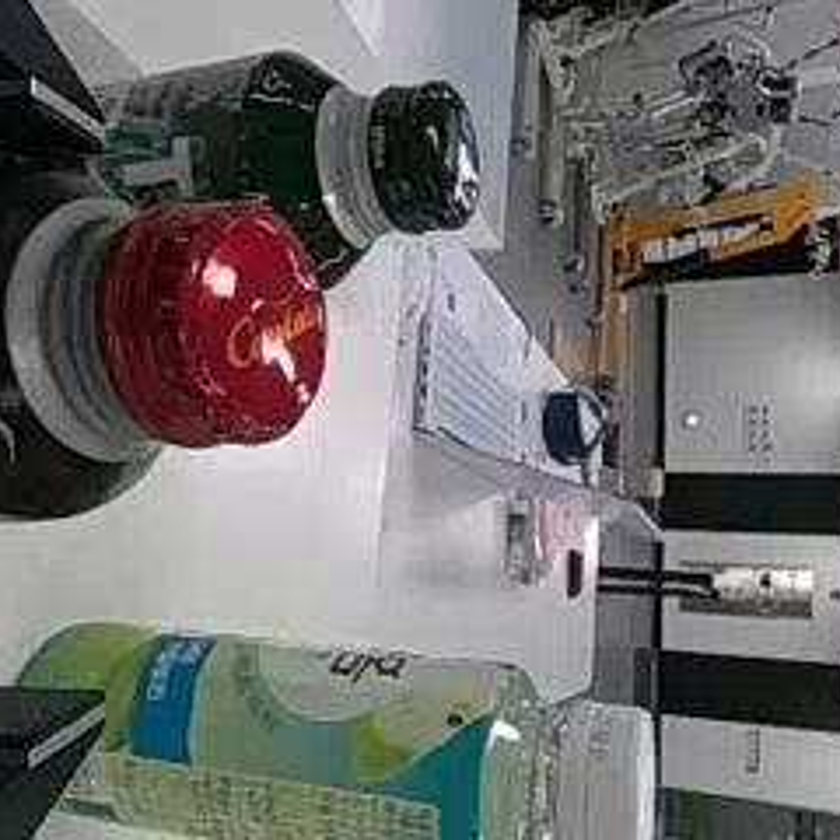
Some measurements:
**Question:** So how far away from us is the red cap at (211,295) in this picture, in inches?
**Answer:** 4.3

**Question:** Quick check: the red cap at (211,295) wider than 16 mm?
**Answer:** yes

